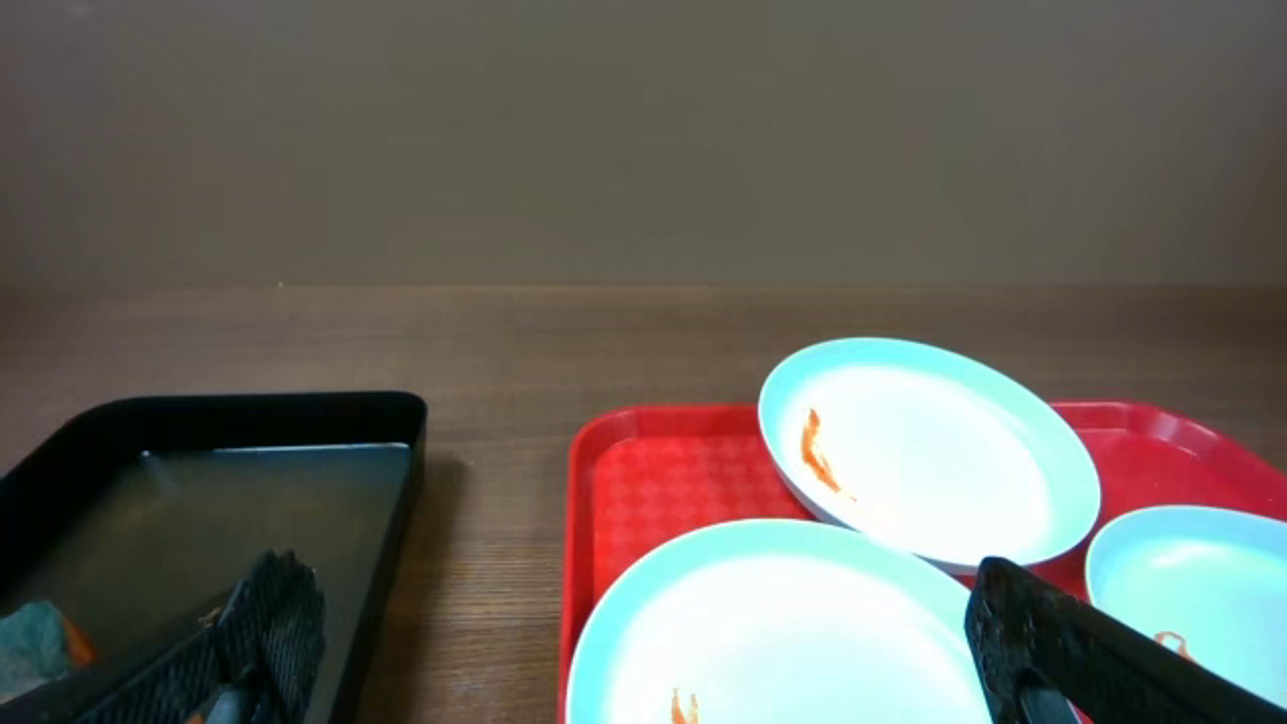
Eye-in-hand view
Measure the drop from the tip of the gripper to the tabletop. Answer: Roughly 0.167 m
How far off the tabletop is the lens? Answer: Roughly 0.244 m
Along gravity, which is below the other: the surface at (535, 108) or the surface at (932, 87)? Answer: The surface at (535, 108)
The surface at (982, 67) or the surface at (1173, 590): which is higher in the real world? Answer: The surface at (982, 67)
